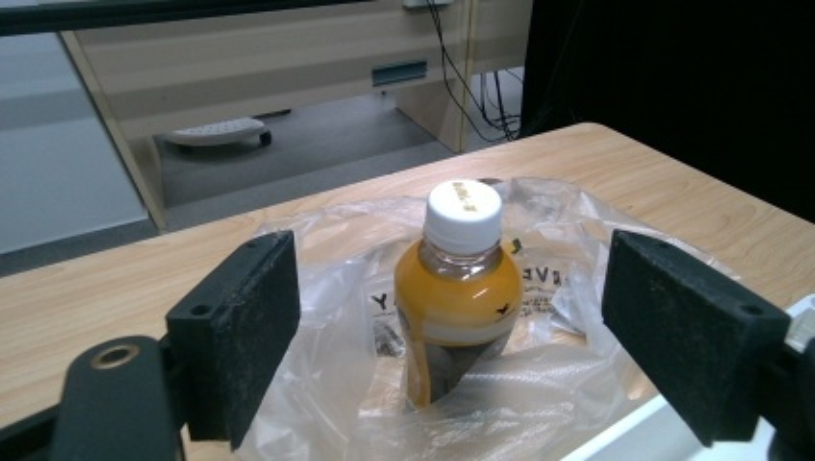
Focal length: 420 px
Would someone be mistaken to describe the bottle at pixel (456, 275) as smaller than the white cap at pixel (462, 221)?

Yes

Which one would leave less free room on a small plate if set down on it, the white cap at pixel (462, 221) or the bottle at pixel (456, 275)?

The bottle

